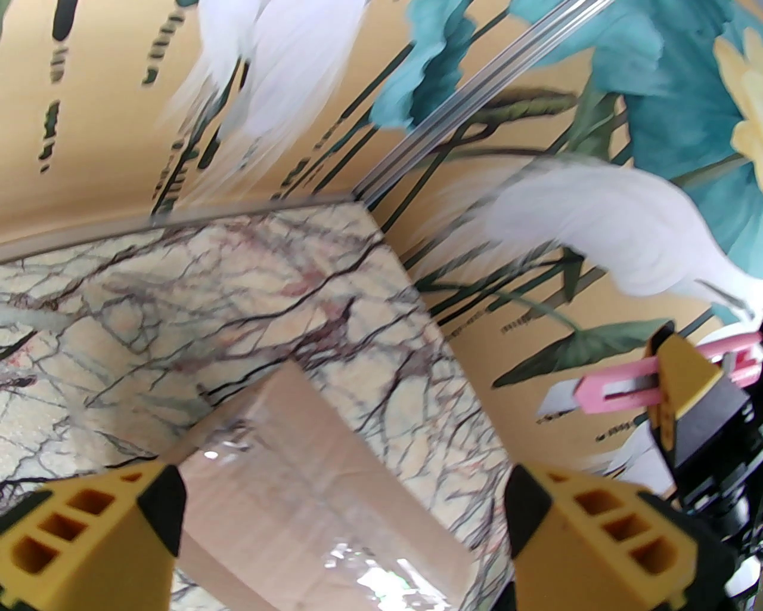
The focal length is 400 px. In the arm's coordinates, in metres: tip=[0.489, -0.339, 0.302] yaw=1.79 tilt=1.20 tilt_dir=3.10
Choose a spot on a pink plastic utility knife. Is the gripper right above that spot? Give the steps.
Pink plastic utility knife: at (601, 395)
Going straight down, the gripper lands at: (197, 503)
Gap right in the image ≈ 0.148 m
Gap up in the image ≈ 0.036 m
Image right, in the arm's axes = (cos(yaw), sin(yaw)) = (cos(1.79), sin(1.79)) = (-0.217, 0.976)
Image up, in the arm's axes = (-sin(yaw), cos(yaw)) = (-0.976, -0.217)
Move = gap right * image right + gap up * image up = 0.148 * (-0.217, 0.976) + 0.036 * (-0.976, -0.217) = (-0.067, 0.137) m
New position = tip + move = (0.489, -0.339) + (-0.067, 0.137) = (0.422, -0.202) m
Length of the move = sqrt((-0.067)^2 + 0.137^2) = 0.153 m
Lined up (within 0.02 m)? 0.153 >= 0.02, so no
